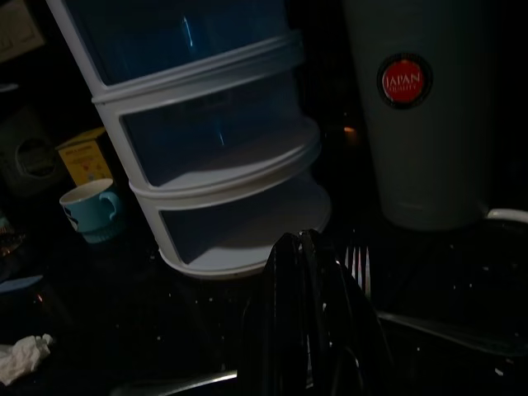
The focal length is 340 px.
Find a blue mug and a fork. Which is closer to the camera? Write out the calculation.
Blue mug: pixel (91, 209), depth ≈ 48.9 cm
Fork: pixel (359, 266), depth ≈ 30.5 cm
Compare the depths: 30.5 < 48.9
Closer: fork
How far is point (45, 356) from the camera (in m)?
0.32
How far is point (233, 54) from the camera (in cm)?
27.7
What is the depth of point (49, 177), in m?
0.55
